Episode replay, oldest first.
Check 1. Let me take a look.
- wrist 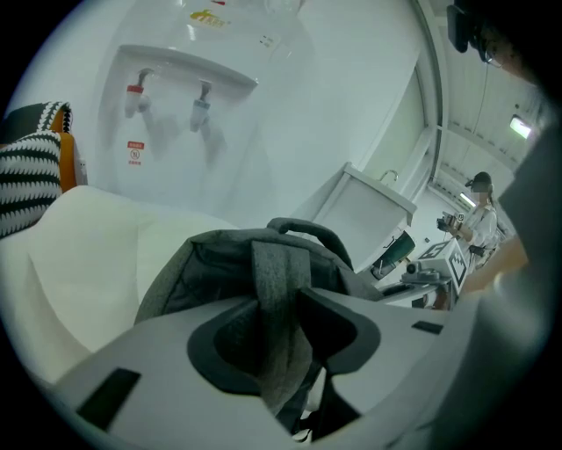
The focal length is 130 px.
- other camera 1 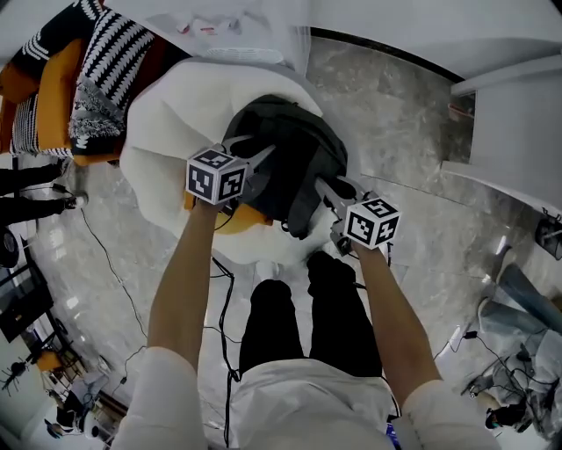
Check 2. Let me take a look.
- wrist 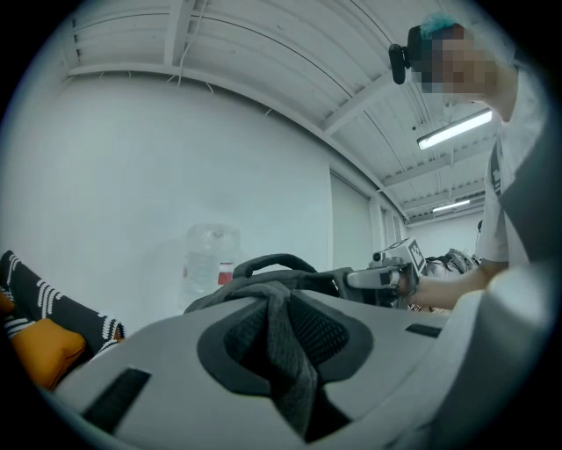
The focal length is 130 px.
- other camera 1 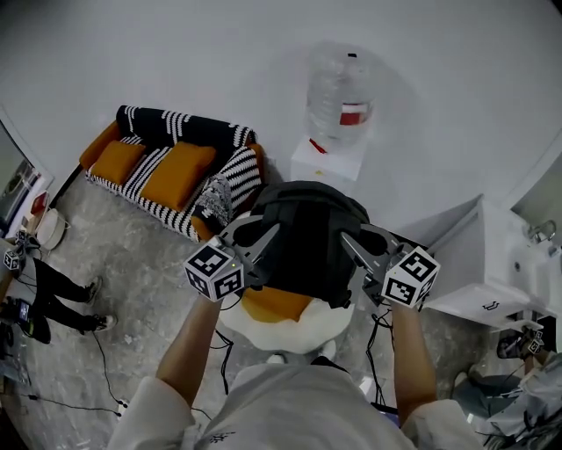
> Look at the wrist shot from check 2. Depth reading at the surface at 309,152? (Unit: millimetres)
1515
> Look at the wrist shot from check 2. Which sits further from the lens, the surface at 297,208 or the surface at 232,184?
surface at 297,208
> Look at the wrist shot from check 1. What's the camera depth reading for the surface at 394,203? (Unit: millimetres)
573
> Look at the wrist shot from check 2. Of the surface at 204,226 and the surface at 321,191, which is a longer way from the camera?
surface at 321,191
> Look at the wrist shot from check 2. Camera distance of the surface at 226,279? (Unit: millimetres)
524
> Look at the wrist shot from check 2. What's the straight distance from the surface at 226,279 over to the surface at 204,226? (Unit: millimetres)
249
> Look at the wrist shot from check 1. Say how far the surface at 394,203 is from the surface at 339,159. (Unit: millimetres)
417
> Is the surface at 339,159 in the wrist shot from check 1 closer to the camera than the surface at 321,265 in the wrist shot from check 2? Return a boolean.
true
